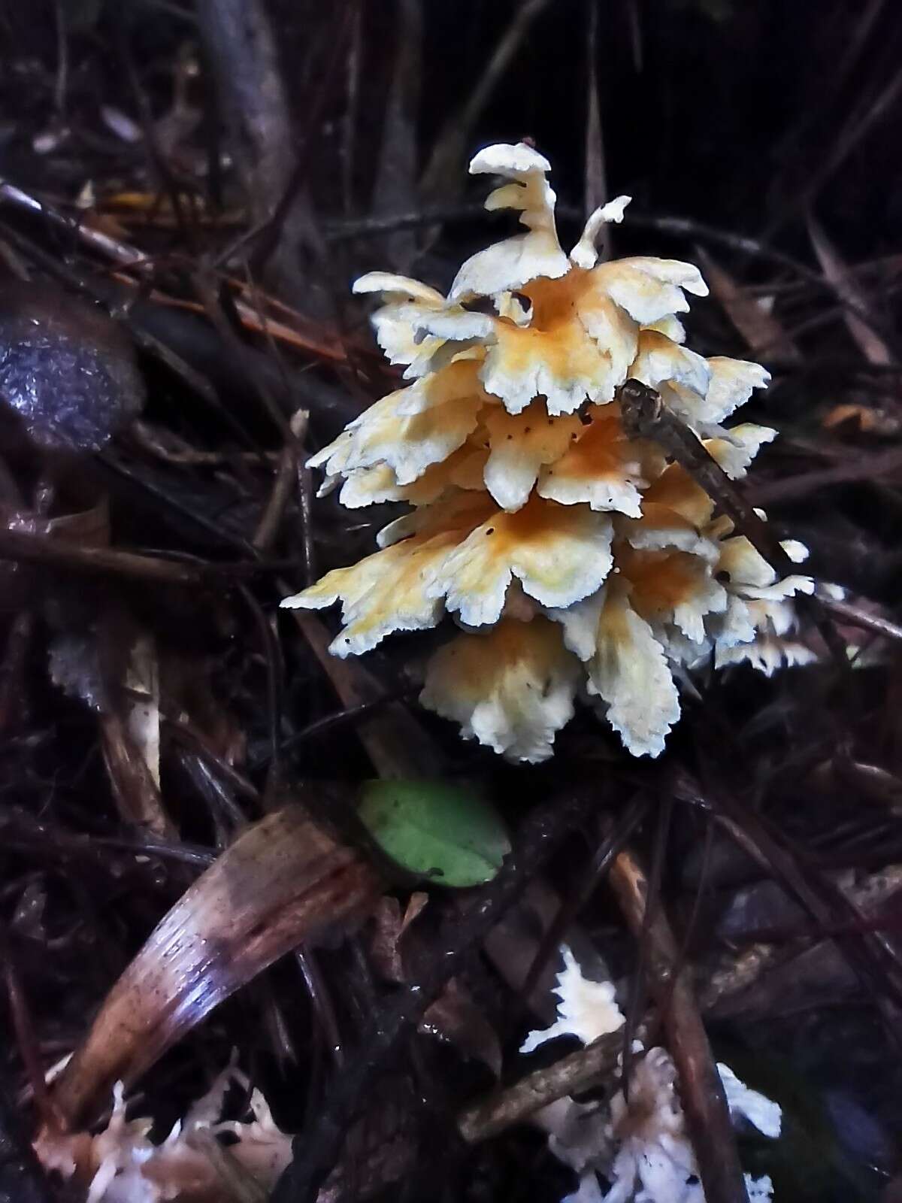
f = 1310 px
**Question:** Estimate the distance from the camera to the tiered mushroom located at (552,490). (Unit: millimetres) Format: JSON
**Answer:** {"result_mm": 174}

**Question:** What distance is the dried brown leaf located at (218,946) from the camera at, in millimetres? Format: JSON
**Answer:** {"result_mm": 184}

**Question:** What's the depth to the green leaf located at (436,830), in millimetres? Format: JSON
**Answer:** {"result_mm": 198}

